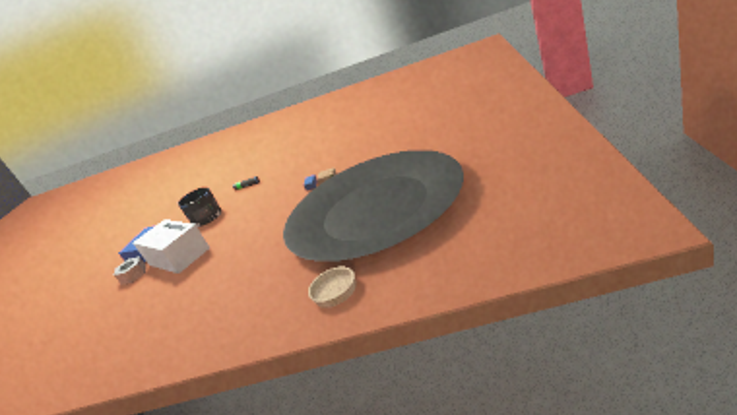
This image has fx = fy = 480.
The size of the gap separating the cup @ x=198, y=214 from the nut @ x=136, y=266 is 102 mm.
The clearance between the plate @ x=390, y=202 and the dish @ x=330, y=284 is 7 mm.
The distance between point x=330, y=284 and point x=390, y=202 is 162 mm.
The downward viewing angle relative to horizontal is 28°.
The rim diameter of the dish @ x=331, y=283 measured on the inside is 51 mm.
